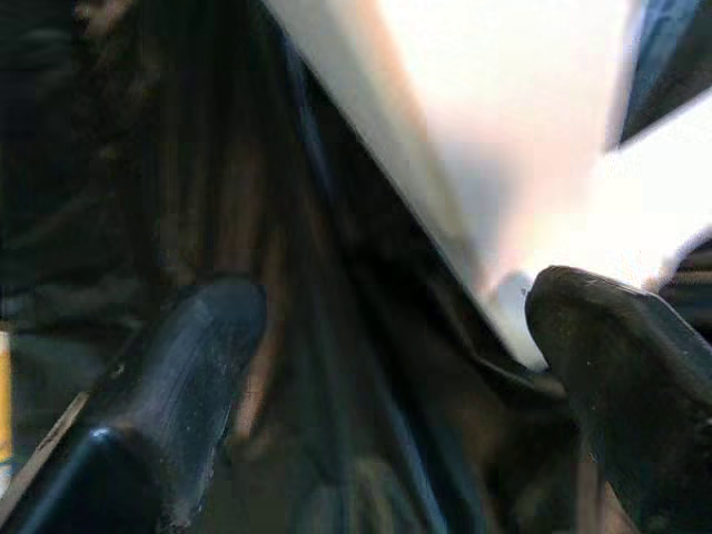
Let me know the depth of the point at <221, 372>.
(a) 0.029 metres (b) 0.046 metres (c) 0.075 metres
c
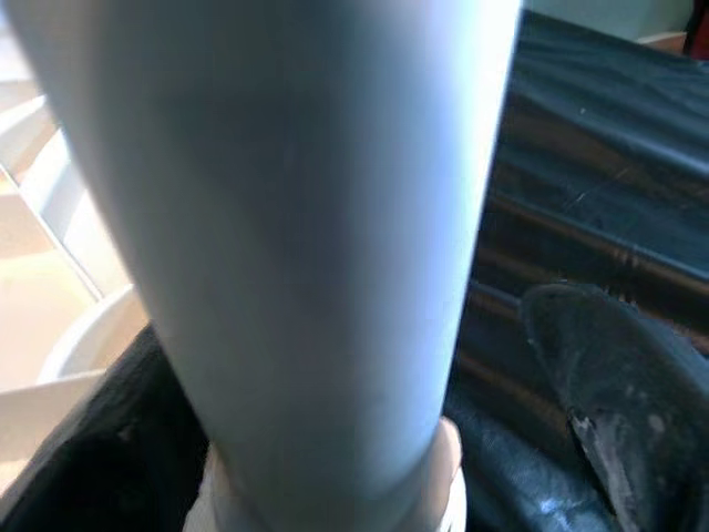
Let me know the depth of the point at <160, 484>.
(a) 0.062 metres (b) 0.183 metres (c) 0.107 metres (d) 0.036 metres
a
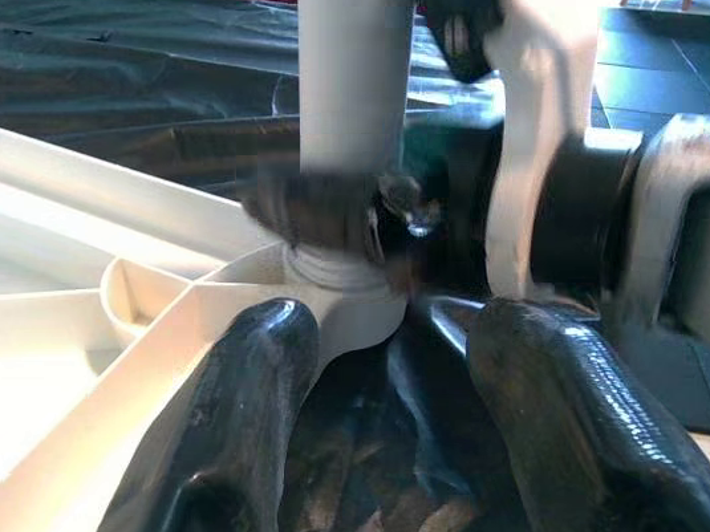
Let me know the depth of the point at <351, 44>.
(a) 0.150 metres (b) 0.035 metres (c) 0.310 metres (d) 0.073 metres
a
